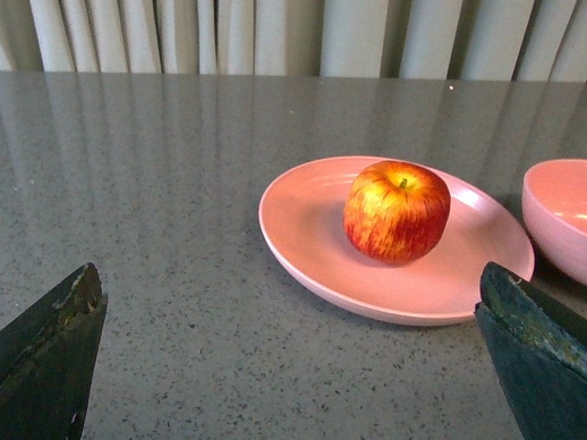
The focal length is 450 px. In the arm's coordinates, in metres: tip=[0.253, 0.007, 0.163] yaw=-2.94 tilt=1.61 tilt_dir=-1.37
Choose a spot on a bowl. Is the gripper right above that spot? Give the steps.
Bowl: at (563, 189)
Where the gripper would land: below the image
Offset right in the image ≈ 0.258 m
Offset up in the image ≈ 0.237 m
Image right, in the arm's axes = (cos(yaw), sin(yaw)) = (cos(-2.94), sin(-2.94)) = (-0.980, -0.200)
Image up, in the arm's axes = (-sin(yaw), cos(yaw)) = (0.200, -0.980)
Move = offset right * image right + offset up * image up = 0.258 * (-0.980, -0.200) + 0.237 * (0.200, -0.980) = (-0.205, -0.284) m
New position = tip + move = (0.253, 0.007) + (-0.205, -0.284) = (0.048, -0.277) m
Length of the move = sqrt((-0.205)^2 + (-0.284)^2) = 0.350 m
Lined up (within 0.02 m)? 0.350 >= 0.02, so no
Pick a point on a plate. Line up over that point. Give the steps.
Plate: at (430, 292)
Where the gripper would land: below the image
Offset right in the image ≈ 0.123 m
Offset up in the image ≈ 0.152 m
Image right, in the arm's axes = (cos(yaw), sin(yaw)) = (cos(-2.94), sin(-2.94)) = (-0.980, -0.200)
Image up, in the arm's axes = (-sin(yaw), cos(yaw)) = (0.200, -0.980)
Move = offset right * image right + offset up * image up = 0.123 * (-0.980, -0.200) + 0.152 * (0.200, -0.980) = (-0.090, -0.174) m
New position = tip + move = (0.253, 0.007) + (-0.090, -0.174) = (0.163, -0.167) m
Length of the move = sqrt((-0.090)^2 + (-0.174)^2) = 0.196 m
Lined up before moving (within 0.02 m)? 0.196 >= 0.02, so no
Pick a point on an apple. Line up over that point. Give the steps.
Apple: at (397, 206)
Where the gripper would land: below the image
Offset right in the image ≈ 0.095 m
Offset up in the image ≈ 0.169 m
Image right, in the arm's axes = (cos(yaw), sin(yaw)) = (cos(-2.94), sin(-2.94)) = (-0.980, -0.200)
Image up, in the arm's axes = (-sin(yaw), cos(yaw)) = (0.200, -0.980)
Move = offset right * image right + offset up * image up = 0.095 * (-0.980, -0.200) + 0.169 * (0.200, -0.980) = (-0.059, -0.185) m
New position = tip + move = (0.253, 0.007) + (-0.059, -0.185) = (0.194, -0.178) m
Length of the move = sqrt((-0.059)^2 + (-0.185)^2) = 0.194 m
Lined up before moving (within 0.02 m)? 0.194 >= 0.02, so no
